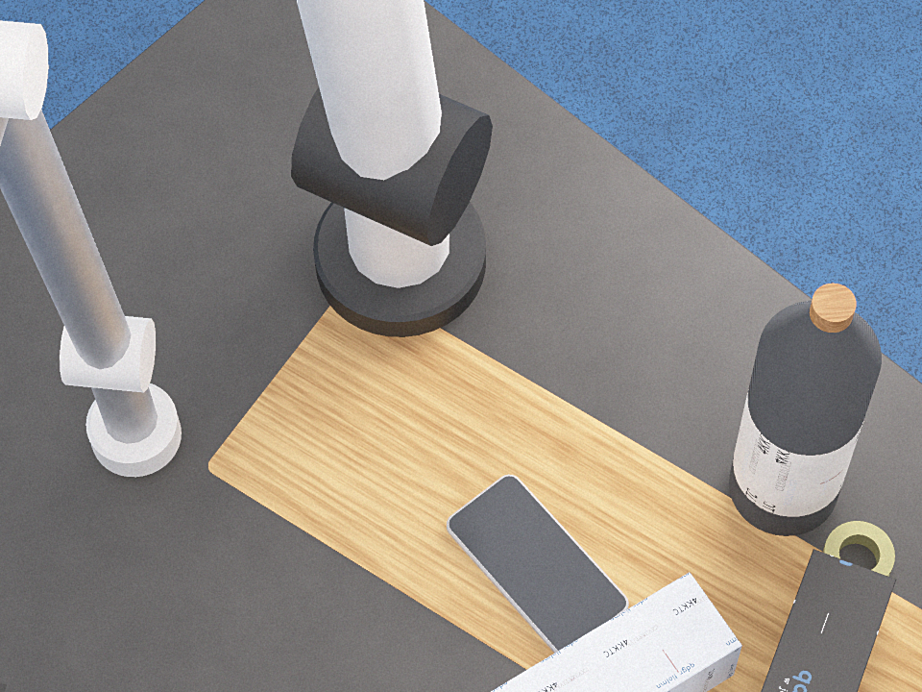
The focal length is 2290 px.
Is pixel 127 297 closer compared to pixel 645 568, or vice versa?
pixel 645 568

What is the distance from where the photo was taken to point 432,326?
1896 millimetres

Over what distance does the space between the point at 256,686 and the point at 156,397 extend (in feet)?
0.822

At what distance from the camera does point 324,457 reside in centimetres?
185.7

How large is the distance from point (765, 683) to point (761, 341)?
0.255 metres

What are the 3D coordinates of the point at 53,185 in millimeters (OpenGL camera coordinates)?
(-257, 101, -1443)

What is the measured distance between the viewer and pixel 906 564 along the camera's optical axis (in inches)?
71.22

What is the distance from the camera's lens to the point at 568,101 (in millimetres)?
2968

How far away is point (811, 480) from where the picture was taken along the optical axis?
1723mm

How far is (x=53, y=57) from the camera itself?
3011 mm

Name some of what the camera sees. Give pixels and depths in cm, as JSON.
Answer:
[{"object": "bottle", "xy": [804, 412], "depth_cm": 162.2}]

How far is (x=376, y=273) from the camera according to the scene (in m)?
1.875

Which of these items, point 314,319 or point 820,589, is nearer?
point 820,589

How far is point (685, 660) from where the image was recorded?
170.2cm

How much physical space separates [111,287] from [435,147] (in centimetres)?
26.9

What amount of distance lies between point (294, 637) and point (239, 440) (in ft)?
0.579

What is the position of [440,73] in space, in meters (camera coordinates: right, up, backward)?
(-0.018, 0.241, -2.027)

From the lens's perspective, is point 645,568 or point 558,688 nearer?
point 558,688
